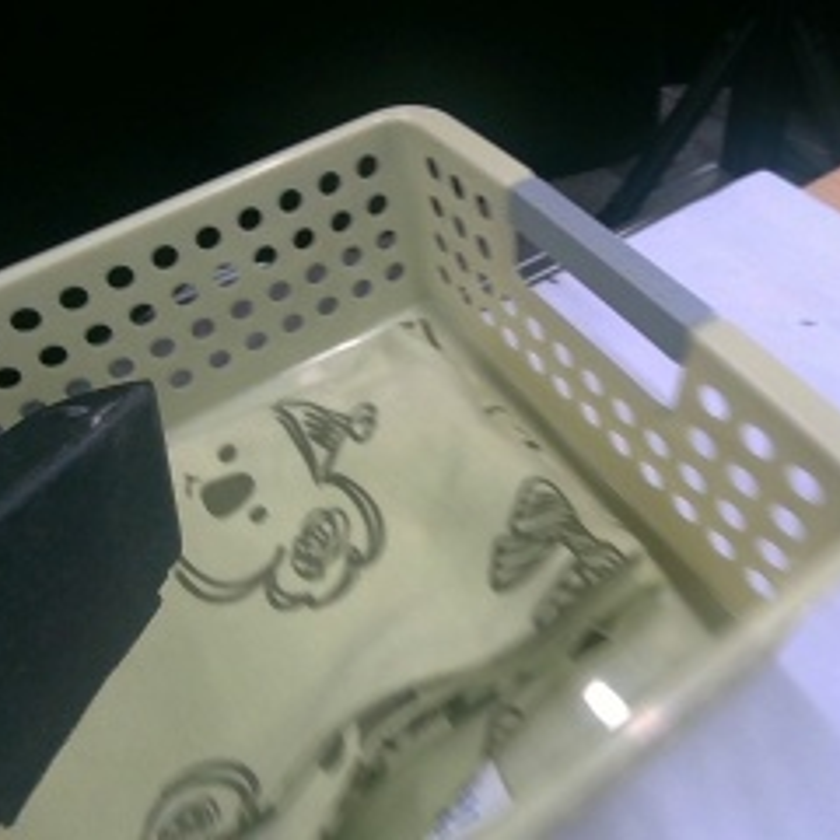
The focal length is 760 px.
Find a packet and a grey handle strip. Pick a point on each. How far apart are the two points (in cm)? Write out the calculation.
Packet: pixel (404, 579), depth ≈ 20.3 cm
Grey handle strip: pixel (614, 264), depth ≈ 20.5 cm
Gap across the image ≈ 10.2 cm
Depth gap = 20.5 − 20.3 = 0.2 cm
Straight-line distance = √(gap across the image² + depth gap²) = √(10.2² + 0.2²) = 10.2 cm
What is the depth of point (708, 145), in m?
1.488
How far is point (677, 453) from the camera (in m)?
0.214
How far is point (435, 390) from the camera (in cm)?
22.8
